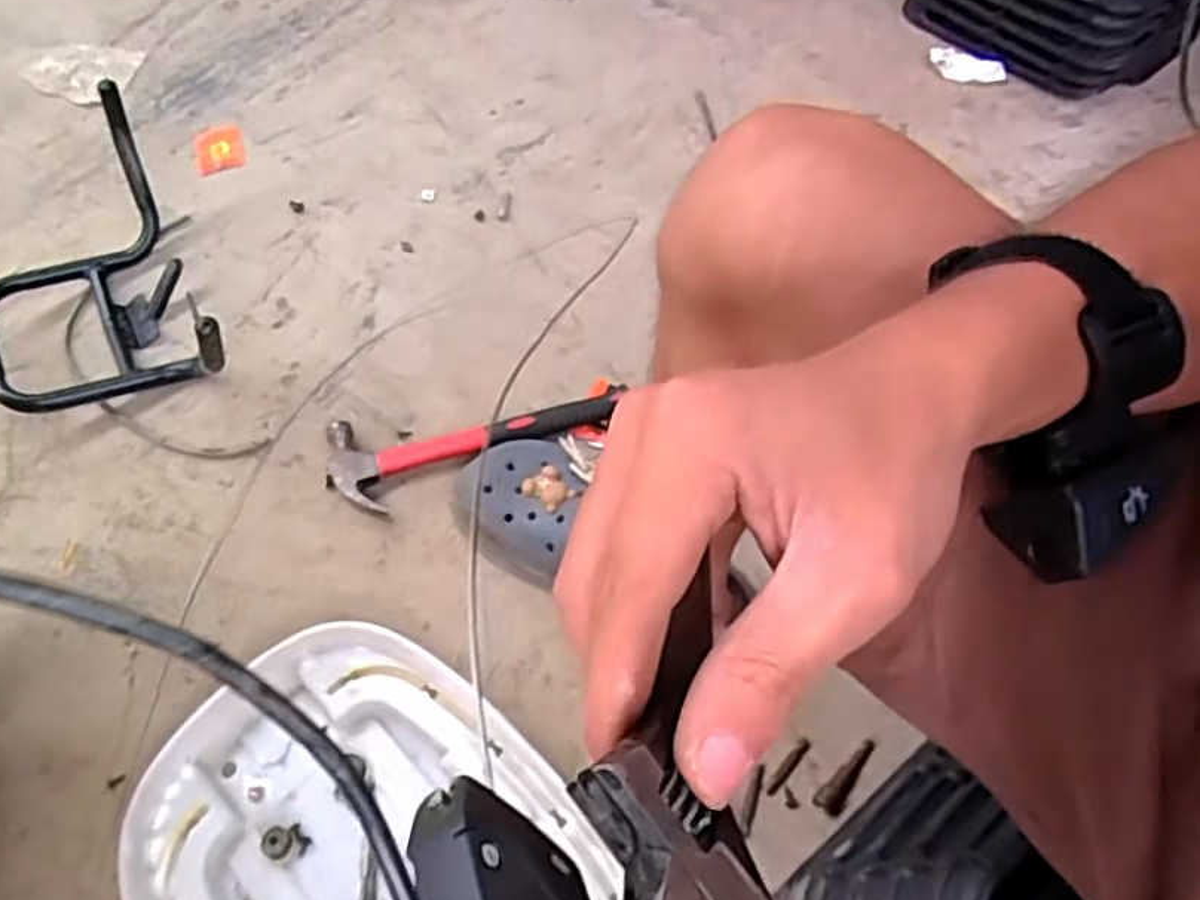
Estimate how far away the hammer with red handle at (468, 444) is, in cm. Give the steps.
Endpoints: (327, 467), (609, 425)
Actual size ≈ 25.6 cm
Size in pixels = √((609 − 327)² + (467 − 425)²) = 285 px
Focal length ≈ 870 px
Distance from the camera = focal length × actual size / size in pixels = 870 × 25.6 / 285 = 78.1 cm
